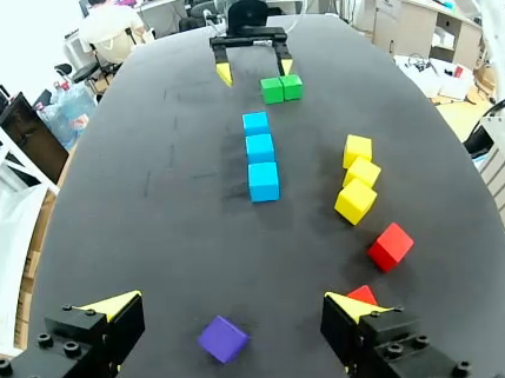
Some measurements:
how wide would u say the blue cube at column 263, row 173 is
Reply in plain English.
Roughly 3.0 centimetres.
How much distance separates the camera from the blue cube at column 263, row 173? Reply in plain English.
Roughly 25.8 centimetres from the viewpoint.
